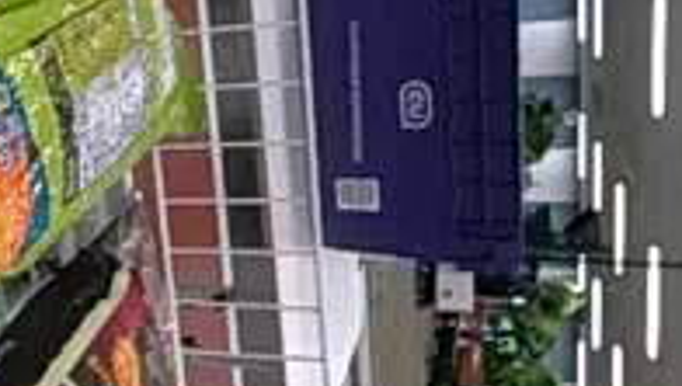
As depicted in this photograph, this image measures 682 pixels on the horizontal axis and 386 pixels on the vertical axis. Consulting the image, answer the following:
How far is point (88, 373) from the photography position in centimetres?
24.8

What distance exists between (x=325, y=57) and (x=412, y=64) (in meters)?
0.135

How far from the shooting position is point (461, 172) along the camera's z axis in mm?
1197

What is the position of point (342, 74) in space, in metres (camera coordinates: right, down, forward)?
(-0.001, -0.187, 1.199)

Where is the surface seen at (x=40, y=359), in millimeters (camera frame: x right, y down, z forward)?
(-99, 56, 239)

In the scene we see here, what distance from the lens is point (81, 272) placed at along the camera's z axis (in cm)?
29.3

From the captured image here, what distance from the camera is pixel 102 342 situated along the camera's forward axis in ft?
0.861

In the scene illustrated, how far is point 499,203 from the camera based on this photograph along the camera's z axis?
3.921ft

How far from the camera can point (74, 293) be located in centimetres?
27.9

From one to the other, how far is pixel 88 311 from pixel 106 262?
3.5 centimetres

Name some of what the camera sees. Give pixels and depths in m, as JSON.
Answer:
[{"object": "purple crate", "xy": [415, 175], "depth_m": 1.218}]

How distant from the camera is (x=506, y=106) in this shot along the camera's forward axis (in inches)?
45.36

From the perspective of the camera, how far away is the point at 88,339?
10.14 inches
